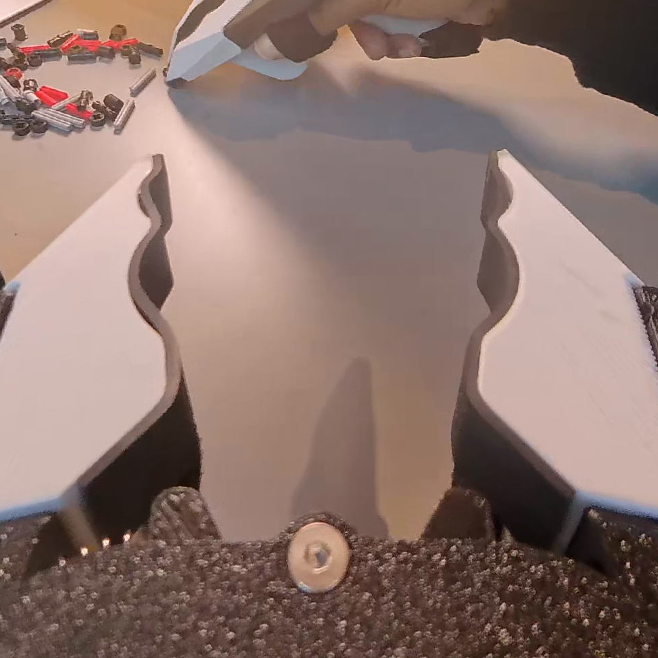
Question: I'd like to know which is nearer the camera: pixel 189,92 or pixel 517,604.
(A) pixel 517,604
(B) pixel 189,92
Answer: A

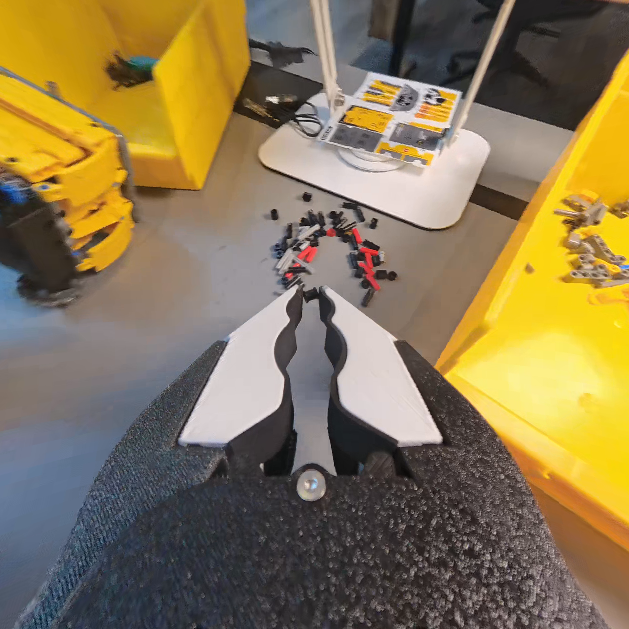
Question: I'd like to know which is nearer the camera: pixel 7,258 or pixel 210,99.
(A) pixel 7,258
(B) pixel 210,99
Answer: A

